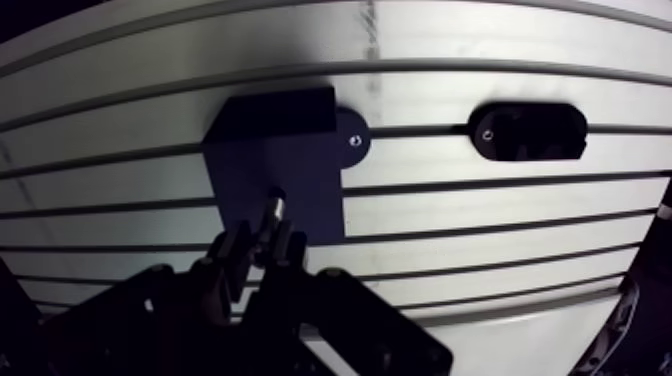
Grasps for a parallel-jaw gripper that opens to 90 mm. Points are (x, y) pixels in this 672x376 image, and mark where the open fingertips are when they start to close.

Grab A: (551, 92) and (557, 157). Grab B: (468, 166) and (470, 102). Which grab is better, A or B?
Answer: A

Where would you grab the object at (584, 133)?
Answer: [[529, 89], [536, 164]]

